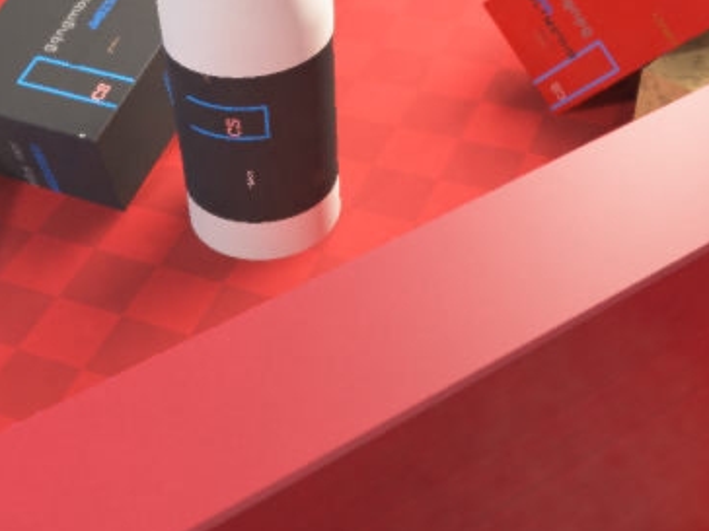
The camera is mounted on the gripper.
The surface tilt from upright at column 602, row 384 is 0°.
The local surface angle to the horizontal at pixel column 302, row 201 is 90°.
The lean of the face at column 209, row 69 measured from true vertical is 1°.
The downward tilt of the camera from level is 44°.
